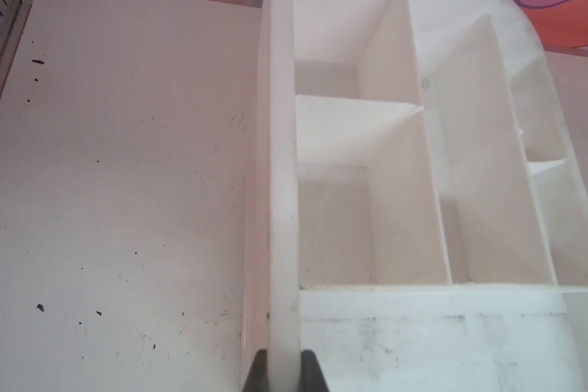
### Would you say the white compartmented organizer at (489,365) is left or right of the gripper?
I'm going with right.

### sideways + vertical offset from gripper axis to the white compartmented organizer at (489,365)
The gripper should go 9.5 cm right and 4.5 cm down.

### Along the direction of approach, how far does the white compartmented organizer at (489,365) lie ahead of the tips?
Roughly 3.3 cm.

